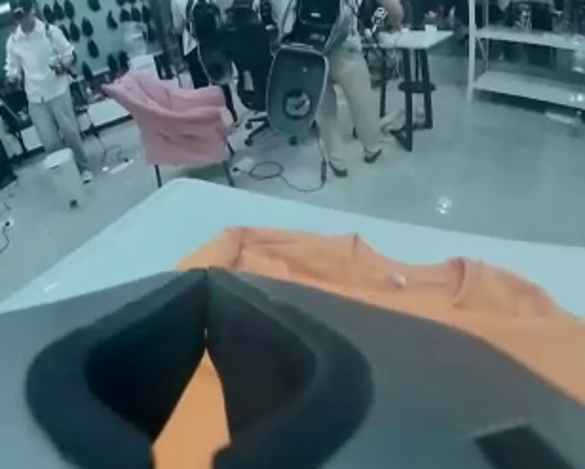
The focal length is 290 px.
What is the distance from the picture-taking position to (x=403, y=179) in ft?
5.87

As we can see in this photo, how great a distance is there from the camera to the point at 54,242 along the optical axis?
1.47 metres

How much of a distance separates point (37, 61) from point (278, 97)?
6.030 feet

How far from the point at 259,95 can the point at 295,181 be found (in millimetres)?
740

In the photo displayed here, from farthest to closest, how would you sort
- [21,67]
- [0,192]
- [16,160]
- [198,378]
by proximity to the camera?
[16,160]
[0,192]
[21,67]
[198,378]

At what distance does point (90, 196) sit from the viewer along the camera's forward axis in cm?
184.2

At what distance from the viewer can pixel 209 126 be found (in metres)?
1.48

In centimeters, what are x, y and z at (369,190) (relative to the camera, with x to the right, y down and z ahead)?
(45.7, -24.0, 174.2)

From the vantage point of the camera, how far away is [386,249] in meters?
0.36

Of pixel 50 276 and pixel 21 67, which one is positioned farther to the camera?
pixel 21 67

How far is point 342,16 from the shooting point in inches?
47.26

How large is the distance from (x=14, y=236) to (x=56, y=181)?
52.7 cm

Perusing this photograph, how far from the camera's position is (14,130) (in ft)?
7.79

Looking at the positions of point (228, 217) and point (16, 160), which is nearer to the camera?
point (228, 217)

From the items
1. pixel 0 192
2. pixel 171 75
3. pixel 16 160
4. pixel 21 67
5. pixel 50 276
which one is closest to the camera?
pixel 50 276

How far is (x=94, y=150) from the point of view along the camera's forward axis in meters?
2.46

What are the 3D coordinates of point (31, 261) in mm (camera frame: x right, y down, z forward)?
(-1527, 288, 1341)

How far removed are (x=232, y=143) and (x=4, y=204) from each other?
2.20m

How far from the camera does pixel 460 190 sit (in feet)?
5.41

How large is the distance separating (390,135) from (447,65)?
6.892 ft

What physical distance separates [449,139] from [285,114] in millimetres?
1357

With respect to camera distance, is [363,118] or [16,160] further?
[16,160]

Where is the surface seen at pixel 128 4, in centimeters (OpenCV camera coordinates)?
(-210.6, -302.8, 256.2)
